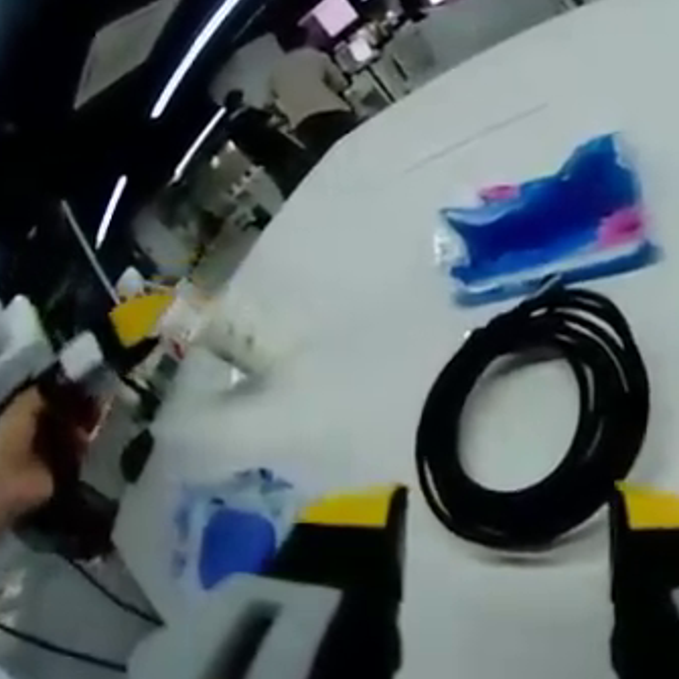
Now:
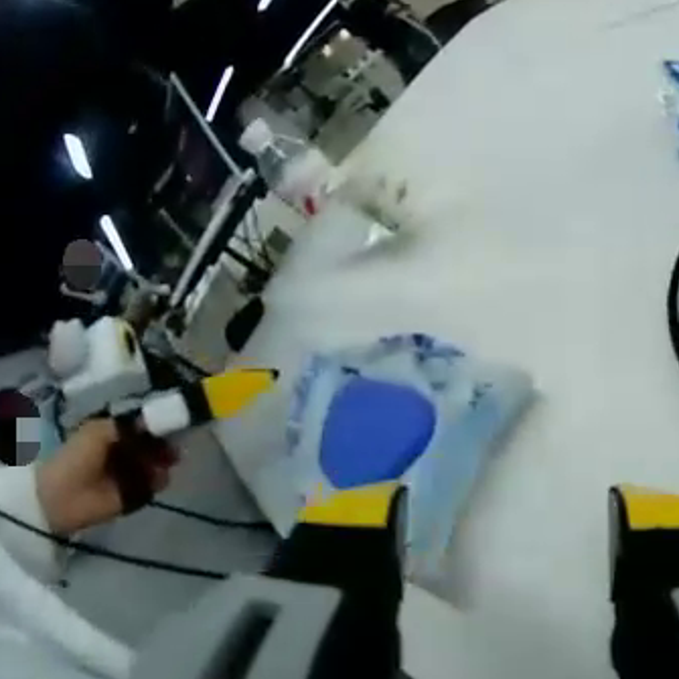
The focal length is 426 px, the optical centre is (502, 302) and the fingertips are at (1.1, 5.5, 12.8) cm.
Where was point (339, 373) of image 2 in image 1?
[210, 504]
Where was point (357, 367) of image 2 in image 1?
[222, 498]
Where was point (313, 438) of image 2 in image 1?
[194, 560]
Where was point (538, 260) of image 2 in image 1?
[345, 401]
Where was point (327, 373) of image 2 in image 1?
[201, 504]
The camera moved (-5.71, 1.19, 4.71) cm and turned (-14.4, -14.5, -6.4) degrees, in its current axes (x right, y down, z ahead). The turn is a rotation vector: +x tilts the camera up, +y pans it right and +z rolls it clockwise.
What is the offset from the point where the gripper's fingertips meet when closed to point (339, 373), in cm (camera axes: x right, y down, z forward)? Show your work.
Match in image 1: (210, 504)
Lens distortion: too large to triangulate
Estimated depth ≈ 29.3 cm
Right of the camera ≈ -12.0 cm
Down from the camera ≈ 5.3 cm
Offset = (right, down, depth) - fingertips = (-12.0, 5.3, 29.3) - (1.1, 5.5, 12.8) = (-13.1, -0.2, 16.5) cm
If I closed now, would that point be between the fingertips? no
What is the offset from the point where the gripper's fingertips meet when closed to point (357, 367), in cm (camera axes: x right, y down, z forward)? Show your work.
Match in image 1: (222, 498)
Lens distortion: too large to triangulate
Estimated depth ≈ 28.9 cm
Right of the camera ≈ -10.4 cm
Down from the camera ≈ 4.7 cm
Offset = (right, down, depth) - fingertips = (-10.4, 4.7, 28.9) - (1.1, 5.5, 12.8) = (-11.5, -0.8, 16.1) cm
If I closed now, would that point be between the fingertips? no
